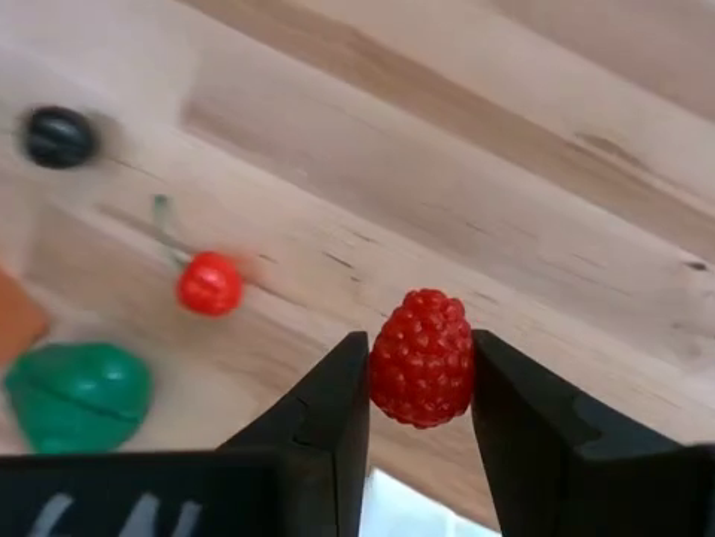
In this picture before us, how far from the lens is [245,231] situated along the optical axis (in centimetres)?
20.3

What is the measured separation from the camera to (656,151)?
0.589 feet

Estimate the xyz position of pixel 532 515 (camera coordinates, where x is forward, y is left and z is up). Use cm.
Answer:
(6.9, -2.6, -3.6)

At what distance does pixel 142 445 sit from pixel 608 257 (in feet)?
0.745

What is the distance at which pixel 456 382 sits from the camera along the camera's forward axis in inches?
3.67

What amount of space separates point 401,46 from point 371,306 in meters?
0.103

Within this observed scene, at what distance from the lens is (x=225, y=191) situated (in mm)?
200

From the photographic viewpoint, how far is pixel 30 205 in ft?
0.688

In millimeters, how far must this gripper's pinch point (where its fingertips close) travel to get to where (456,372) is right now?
16

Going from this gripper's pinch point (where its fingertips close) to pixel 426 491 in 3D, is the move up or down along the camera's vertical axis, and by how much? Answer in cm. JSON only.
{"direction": "down", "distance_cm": 8.5}

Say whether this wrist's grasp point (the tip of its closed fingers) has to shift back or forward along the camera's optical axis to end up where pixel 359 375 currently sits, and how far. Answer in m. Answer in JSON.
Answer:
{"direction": "back", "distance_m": 0.026}

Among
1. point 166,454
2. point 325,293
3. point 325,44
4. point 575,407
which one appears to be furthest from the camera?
point 325,293

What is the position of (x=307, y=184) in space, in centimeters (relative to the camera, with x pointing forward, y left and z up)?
(19.6, 2.0, 3.4)

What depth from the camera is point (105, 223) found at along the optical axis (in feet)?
0.684

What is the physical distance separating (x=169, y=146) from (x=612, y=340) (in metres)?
0.201

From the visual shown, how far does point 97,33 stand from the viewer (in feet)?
0.624

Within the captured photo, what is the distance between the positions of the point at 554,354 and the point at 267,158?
0.476 feet

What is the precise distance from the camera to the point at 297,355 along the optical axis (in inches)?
8.45

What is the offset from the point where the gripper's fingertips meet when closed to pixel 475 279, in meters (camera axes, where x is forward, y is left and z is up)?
(0.090, -0.034, 0.014)

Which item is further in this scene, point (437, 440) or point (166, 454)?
point (437, 440)

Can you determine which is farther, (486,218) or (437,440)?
(437,440)

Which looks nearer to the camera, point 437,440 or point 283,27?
point 283,27

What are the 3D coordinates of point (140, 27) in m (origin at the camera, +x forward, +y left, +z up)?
(0.188, 0.083, 0.093)

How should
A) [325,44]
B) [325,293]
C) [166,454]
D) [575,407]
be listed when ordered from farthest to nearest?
[325,293], [325,44], [575,407], [166,454]

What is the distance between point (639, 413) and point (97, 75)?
267mm

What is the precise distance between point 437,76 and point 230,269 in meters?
0.110

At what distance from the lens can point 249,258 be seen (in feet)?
0.675
